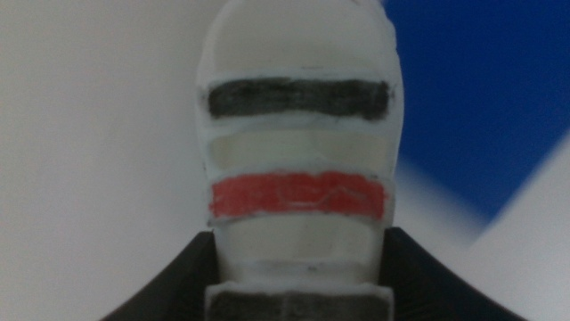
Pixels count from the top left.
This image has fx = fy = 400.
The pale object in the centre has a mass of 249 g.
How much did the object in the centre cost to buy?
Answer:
I can't tell its price from the photo.
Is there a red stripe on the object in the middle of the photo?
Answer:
Yes, a red stripe runs across it.
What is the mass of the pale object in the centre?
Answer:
249 g.
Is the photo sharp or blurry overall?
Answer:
Blurry overall.
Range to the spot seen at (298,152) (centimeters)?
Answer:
9.0 centimeters
